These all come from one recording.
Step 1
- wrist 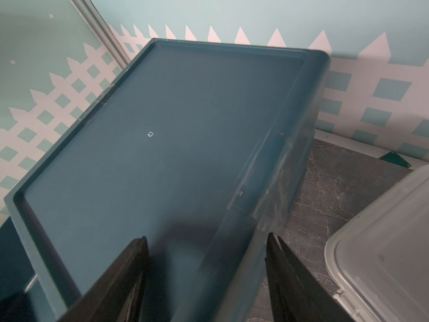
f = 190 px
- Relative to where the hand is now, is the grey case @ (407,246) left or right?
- right
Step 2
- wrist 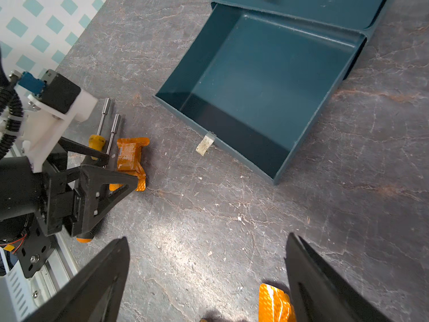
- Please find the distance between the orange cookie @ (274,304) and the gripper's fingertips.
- 157 millimeters
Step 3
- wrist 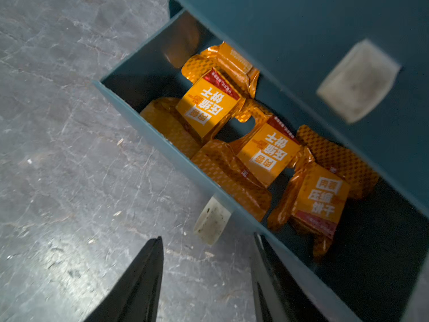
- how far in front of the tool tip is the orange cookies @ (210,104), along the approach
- 89 millimeters
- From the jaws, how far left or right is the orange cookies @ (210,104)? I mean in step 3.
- 4 millimeters right
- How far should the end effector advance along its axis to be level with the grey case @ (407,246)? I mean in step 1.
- 30 millimeters
